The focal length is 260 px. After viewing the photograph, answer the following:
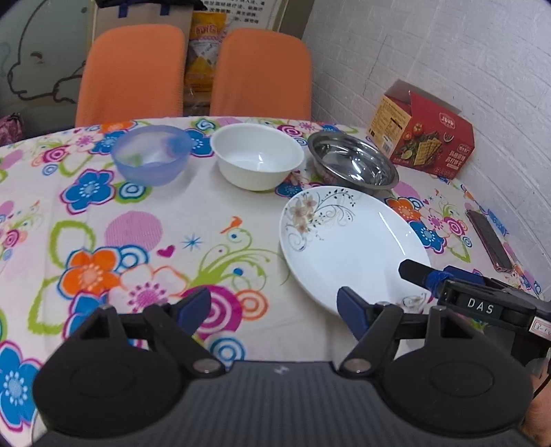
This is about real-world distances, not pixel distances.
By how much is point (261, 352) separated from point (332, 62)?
111.6 cm

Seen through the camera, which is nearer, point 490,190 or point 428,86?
point 490,190

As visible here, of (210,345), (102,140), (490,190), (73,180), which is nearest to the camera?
(210,345)

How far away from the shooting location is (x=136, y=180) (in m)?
0.24

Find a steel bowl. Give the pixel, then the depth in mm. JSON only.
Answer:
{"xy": [351, 165], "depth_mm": 382}

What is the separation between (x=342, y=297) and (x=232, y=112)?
81.6cm

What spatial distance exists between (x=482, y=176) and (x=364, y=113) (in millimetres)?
486

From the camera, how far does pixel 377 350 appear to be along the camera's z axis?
68mm

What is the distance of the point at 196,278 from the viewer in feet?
0.70

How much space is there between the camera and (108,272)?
0.19 meters

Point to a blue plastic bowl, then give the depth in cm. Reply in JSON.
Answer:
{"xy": [152, 155], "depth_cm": 30.9}

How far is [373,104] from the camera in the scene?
77.4 cm

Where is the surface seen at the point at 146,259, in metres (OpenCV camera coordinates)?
(-0.127, 0.028, 0.210)

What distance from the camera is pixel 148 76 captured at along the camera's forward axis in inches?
23.51

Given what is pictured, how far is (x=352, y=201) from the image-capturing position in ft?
1.03

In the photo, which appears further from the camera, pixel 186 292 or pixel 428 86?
pixel 428 86

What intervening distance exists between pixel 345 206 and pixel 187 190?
0.631 ft

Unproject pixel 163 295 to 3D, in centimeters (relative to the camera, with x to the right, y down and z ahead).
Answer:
(-10.2, 5.6, 19.3)

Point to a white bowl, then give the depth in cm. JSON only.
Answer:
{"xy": [257, 155], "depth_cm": 34.8}

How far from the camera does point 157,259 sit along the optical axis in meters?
0.21
